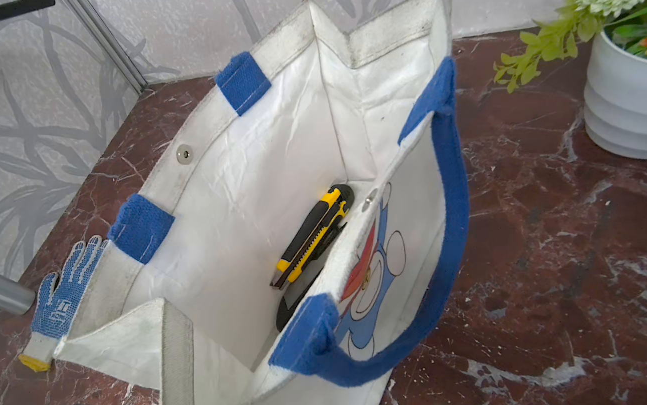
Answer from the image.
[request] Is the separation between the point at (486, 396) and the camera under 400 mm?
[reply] yes
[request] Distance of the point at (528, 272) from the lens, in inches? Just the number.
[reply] 14.6
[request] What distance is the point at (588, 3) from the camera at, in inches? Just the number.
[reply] 13.9
